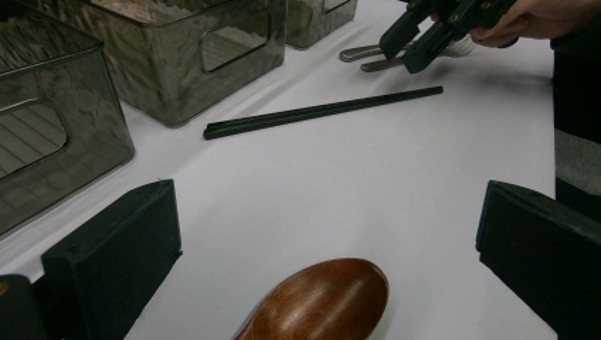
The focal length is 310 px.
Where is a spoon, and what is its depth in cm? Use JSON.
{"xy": [323, 305], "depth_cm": 13.6}
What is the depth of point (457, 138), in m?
0.265
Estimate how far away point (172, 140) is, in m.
0.226
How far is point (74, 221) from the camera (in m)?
0.172
